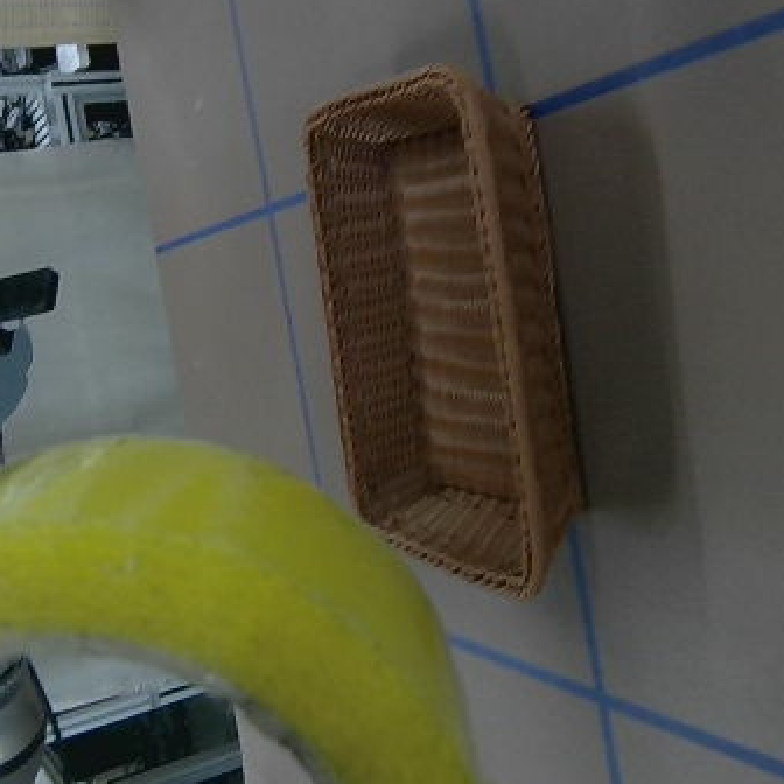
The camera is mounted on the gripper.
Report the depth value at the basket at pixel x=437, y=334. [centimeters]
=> approx. 83.6 centimeters
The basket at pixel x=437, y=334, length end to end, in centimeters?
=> approx. 34.3 centimeters
